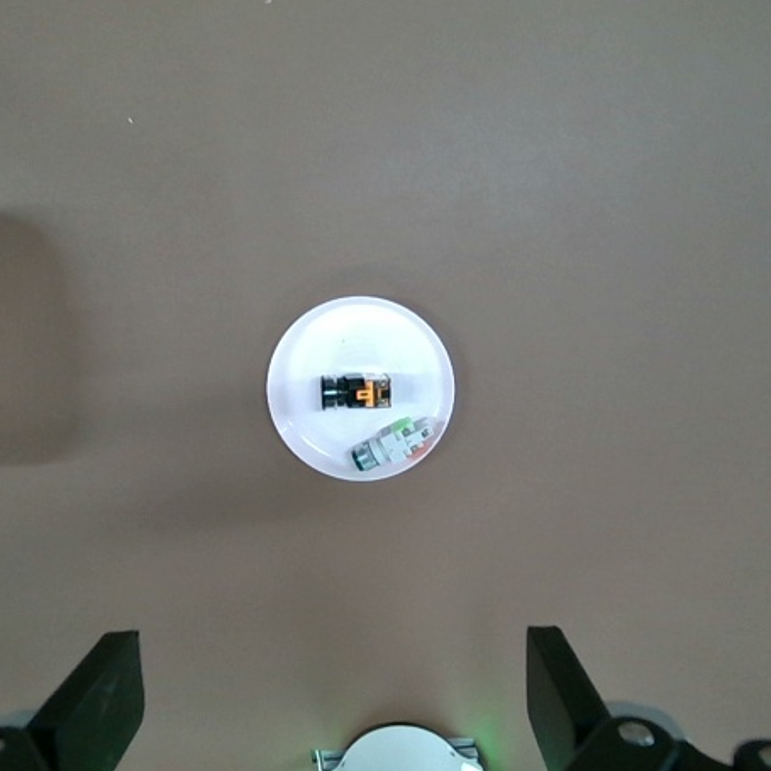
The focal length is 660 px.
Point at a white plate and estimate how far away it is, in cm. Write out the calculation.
Pixel: (344, 336)
Edges: (266, 388), (453, 388)
Apparent span = 453 - 266 = 187 px
Real span ≈ 18.4 cm
Depth = focal length × real span / apparent span = 660 × 18.4 / 187 = 64.9 cm
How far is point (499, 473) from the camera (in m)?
0.679
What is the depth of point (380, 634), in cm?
72.1
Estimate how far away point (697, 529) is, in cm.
68.6
